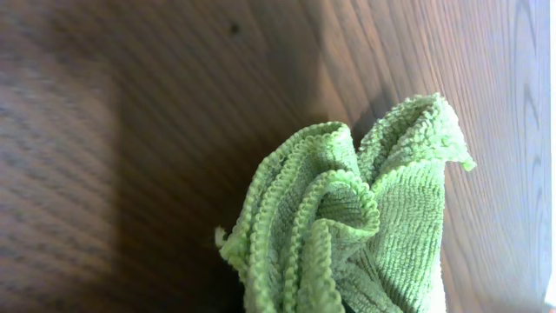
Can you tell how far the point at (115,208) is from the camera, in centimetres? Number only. 6.7
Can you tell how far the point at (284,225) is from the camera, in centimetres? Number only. 7.9
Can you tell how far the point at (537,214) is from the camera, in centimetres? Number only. 44.0
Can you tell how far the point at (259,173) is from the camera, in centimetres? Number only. 8.7
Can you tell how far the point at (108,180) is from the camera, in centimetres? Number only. 6.5
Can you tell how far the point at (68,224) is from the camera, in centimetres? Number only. 6.1
